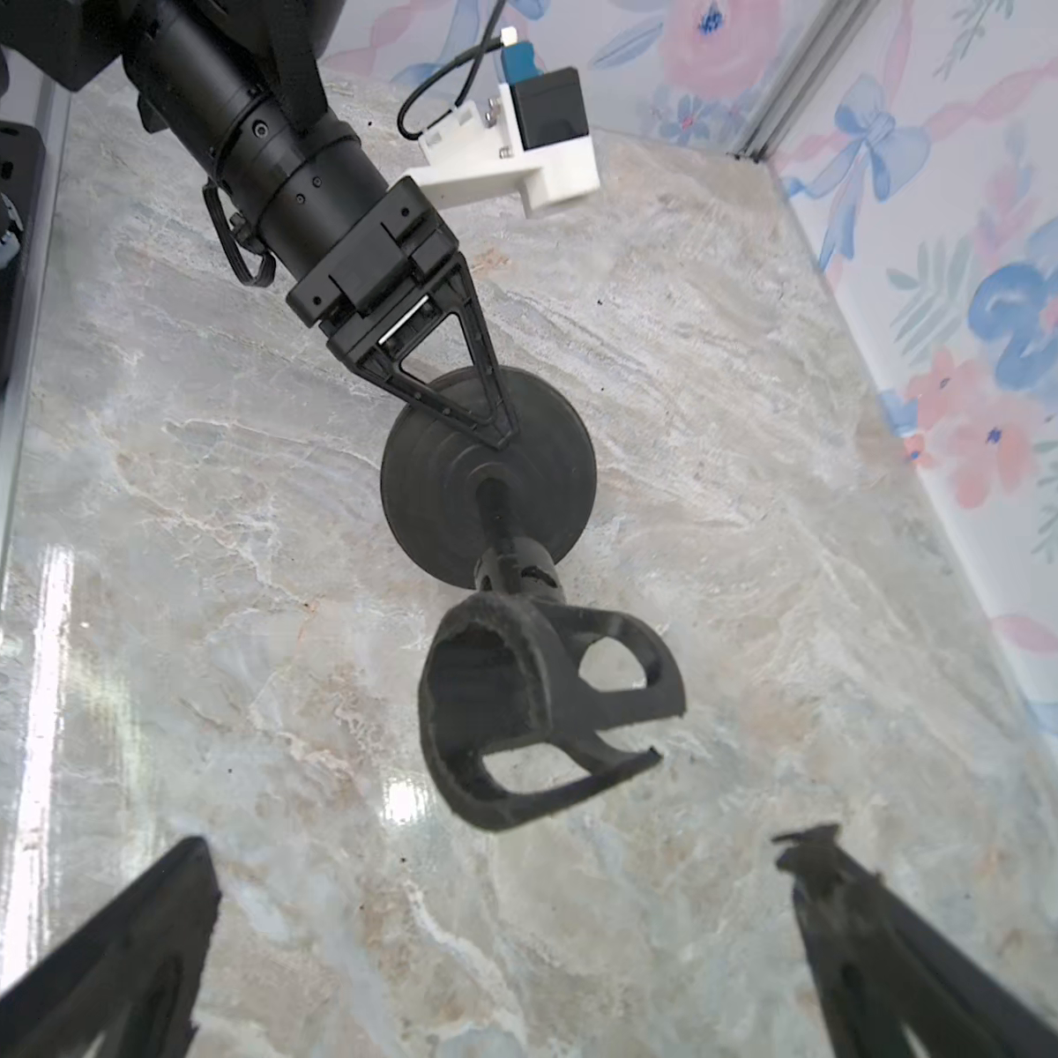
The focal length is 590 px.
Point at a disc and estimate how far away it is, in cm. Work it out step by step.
Position in the image: (436, 465)
Edge pixels: (388, 523), (590, 439)
Size in pixels = √((590 − 388)² + (523 − 439)²) = 219 px
True size ≈ 11.0 cm
Distance from the camera = focal length × true size ÷ size in pixels = 590 × 11.0 ÷ 219 = 29.6 cm
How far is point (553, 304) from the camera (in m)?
0.508
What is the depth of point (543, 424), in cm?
29.5
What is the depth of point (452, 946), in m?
0.304
